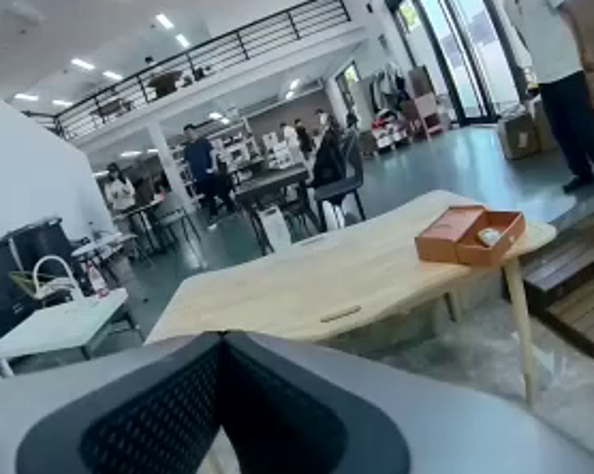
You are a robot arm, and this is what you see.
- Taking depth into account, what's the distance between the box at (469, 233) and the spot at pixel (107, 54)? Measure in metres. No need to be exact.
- 7.4 m.
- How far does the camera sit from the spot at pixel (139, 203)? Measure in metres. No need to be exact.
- 4.3 m.
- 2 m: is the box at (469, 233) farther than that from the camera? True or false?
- False.
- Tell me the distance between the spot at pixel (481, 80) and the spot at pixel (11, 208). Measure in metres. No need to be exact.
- 6.3 m.
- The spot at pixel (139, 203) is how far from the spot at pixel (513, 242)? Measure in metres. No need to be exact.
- 4.4 m.
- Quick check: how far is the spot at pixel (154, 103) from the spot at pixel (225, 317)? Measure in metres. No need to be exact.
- 6.0 m.
